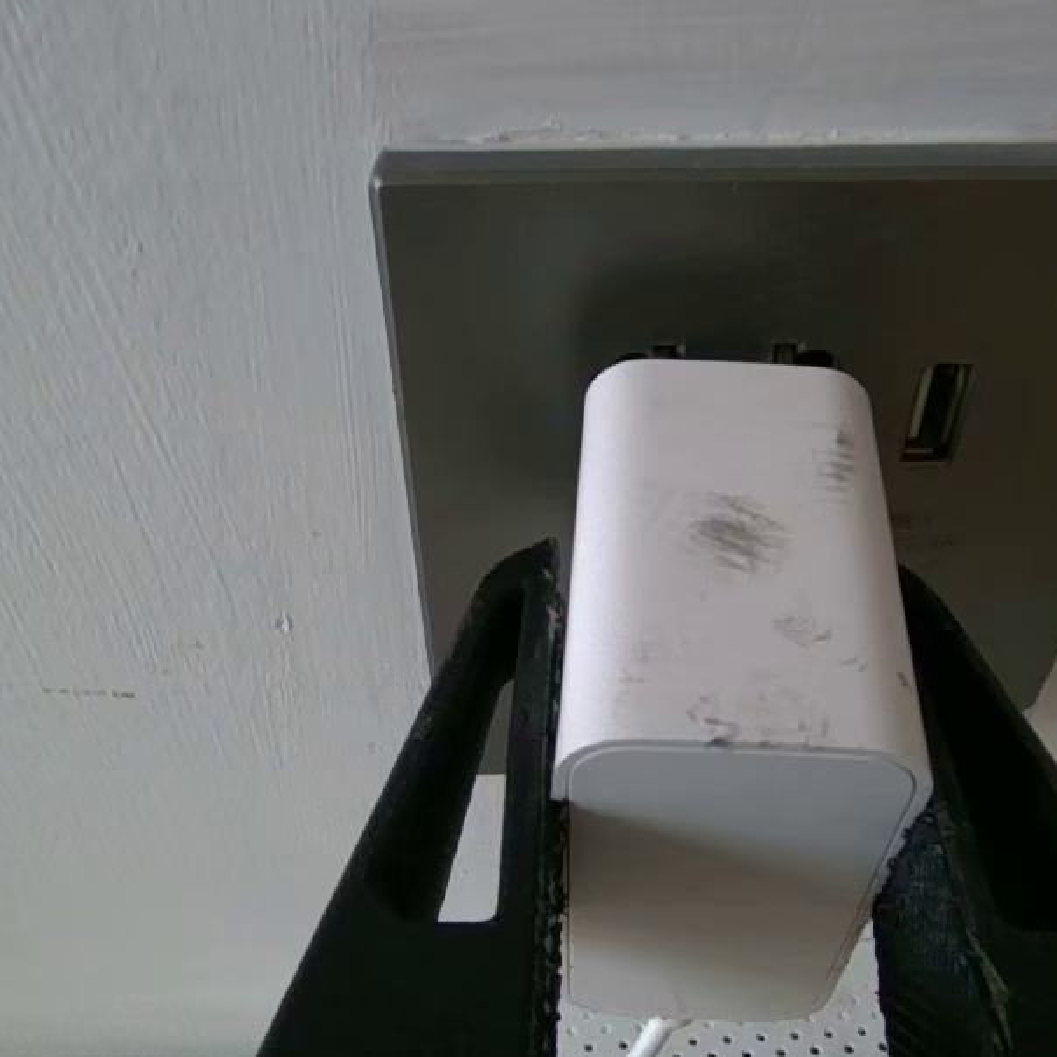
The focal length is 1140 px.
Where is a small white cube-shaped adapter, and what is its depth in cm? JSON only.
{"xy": [737, 723], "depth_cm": 8.5}
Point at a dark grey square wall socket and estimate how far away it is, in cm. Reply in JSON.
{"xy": [987, 272], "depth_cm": 11.7}
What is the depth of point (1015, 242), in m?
0.115
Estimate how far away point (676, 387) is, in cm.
10.9
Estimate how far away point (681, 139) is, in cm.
11.5
